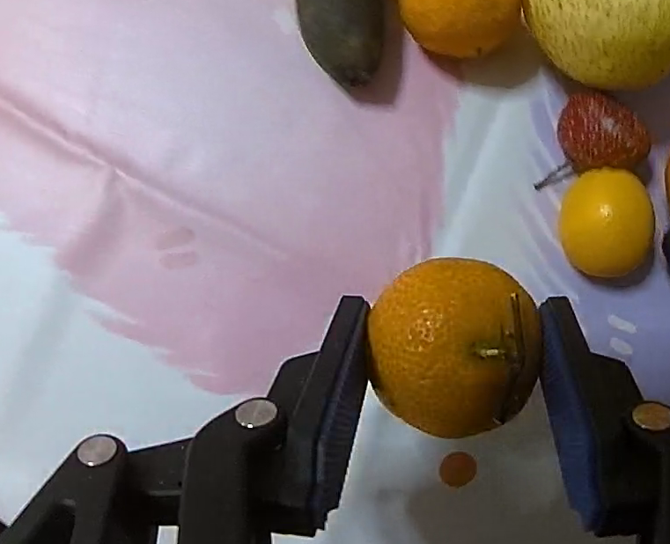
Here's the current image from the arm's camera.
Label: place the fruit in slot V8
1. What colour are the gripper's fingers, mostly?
The gripper's fingers are mostly black.
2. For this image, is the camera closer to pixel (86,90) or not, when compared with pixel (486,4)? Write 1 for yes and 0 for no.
0
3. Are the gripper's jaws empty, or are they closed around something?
The jaws are closed around a round fruit.
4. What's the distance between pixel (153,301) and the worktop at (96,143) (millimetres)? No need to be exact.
59 millimetres.
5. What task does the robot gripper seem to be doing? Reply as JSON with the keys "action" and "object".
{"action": "grasping", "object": "orange citrus fruit"}
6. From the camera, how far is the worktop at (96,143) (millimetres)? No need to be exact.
178 millimetres.
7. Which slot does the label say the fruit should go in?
The fruit should go in slot V8.
